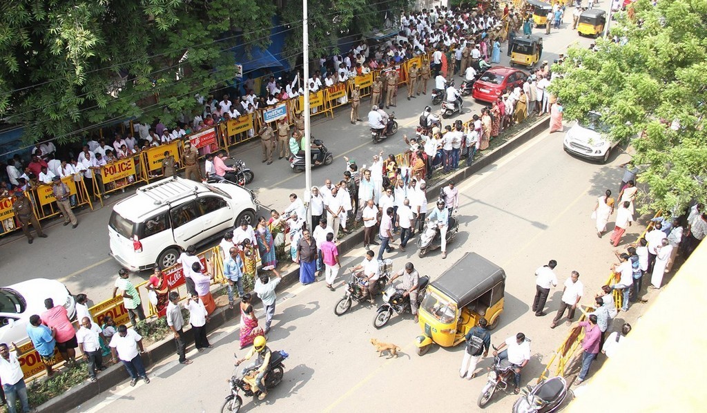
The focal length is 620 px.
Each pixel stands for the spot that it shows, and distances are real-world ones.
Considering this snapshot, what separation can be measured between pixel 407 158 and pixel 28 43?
33.5 ft

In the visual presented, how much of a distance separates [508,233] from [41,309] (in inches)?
435

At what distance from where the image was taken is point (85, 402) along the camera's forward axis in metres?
11.0

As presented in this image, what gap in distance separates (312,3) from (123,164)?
376 inches

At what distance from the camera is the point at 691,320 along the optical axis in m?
2.04

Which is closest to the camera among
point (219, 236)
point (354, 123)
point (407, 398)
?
point (407, 398)

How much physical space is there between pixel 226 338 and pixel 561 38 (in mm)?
30634

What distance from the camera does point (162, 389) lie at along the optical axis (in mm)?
11258

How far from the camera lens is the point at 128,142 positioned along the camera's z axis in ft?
60.2

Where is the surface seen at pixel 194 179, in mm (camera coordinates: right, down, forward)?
(-4719, -809, 18297)

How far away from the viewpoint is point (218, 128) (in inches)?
791

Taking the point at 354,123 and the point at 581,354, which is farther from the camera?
the point at 354,123

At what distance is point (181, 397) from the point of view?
11.1 m

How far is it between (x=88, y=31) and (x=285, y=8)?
30.5 ft

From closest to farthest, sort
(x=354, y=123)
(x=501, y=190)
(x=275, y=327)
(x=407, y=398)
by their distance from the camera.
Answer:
(x=407, y=398), (x=275, y=327), (x=501, y=190), (x=354, y=123)

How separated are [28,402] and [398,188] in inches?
365

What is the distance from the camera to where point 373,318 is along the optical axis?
42.6 ft

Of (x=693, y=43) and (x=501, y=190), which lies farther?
(x=501, y=190)

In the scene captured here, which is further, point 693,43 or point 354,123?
point 354,123

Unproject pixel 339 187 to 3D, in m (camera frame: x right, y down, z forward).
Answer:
(-0.35, -0.47, 15.37)

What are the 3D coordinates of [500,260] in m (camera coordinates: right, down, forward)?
(3.60, 1.31, 15.09)

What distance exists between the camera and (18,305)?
11578 mm

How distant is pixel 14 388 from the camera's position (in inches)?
395
